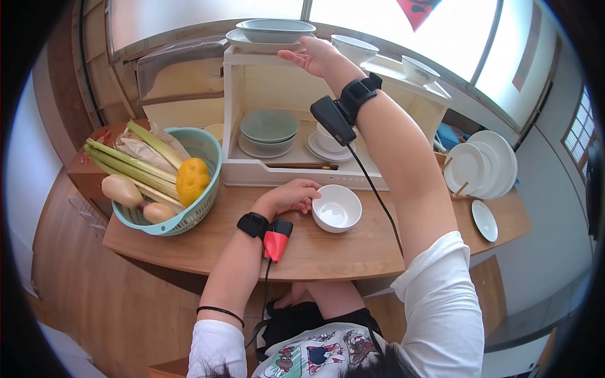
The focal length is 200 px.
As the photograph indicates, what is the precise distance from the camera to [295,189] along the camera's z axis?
1.145ft

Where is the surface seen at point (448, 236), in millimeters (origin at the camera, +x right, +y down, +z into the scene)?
(142, 46, 150)

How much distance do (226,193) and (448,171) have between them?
70.6 cm

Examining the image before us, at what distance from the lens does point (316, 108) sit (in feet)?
0.789

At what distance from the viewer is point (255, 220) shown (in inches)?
12.70

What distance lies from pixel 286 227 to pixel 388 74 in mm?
458

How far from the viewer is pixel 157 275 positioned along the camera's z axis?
567mm

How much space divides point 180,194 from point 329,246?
0.299 m

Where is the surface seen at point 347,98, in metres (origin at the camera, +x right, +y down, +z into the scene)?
(0.055, -0.119, 0.227)

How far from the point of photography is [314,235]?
393 millimetres

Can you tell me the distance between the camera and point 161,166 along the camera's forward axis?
0.317 metres

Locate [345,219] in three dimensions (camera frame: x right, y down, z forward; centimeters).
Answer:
(8.5, 6.2, 40.7)

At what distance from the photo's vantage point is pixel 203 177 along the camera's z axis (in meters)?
0.304

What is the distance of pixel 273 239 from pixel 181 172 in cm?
20.4

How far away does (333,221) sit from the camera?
0.401 meters

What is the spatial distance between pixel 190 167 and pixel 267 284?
32.15 inches

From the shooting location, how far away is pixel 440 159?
1.981ft

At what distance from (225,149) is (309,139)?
23.4 centimetres
